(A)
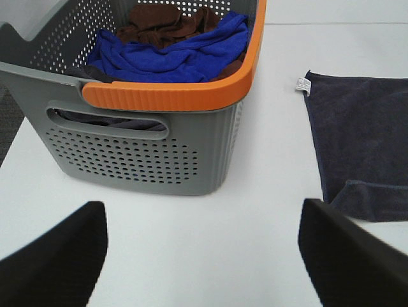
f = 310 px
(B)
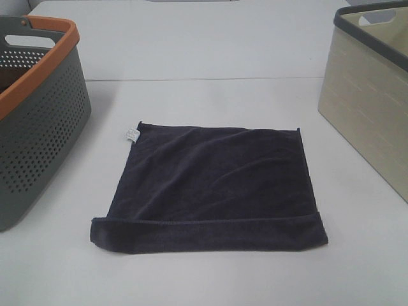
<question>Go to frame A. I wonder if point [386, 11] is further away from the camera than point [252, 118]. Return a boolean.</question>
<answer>true</answer>
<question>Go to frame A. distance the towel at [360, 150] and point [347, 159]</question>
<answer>around 1 in</answer>
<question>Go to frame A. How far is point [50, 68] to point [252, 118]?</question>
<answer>around 12 in</answer>
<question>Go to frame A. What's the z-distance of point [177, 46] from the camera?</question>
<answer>around 21 in</answer>
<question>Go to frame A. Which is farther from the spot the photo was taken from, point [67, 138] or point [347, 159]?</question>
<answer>point [347, 159]</answer>
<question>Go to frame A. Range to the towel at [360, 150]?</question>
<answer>around 18 in</answer>
